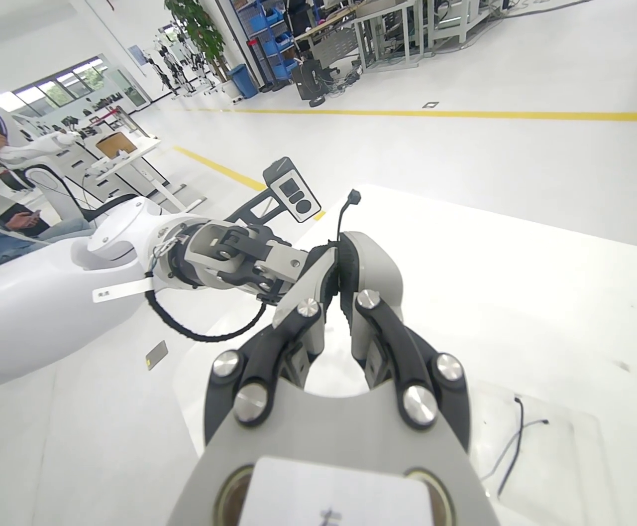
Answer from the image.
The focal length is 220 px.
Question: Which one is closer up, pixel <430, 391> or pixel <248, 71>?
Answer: pixel <430, 391>

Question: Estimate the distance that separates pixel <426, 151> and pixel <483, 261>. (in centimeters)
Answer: 168

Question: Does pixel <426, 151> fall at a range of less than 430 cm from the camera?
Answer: yes

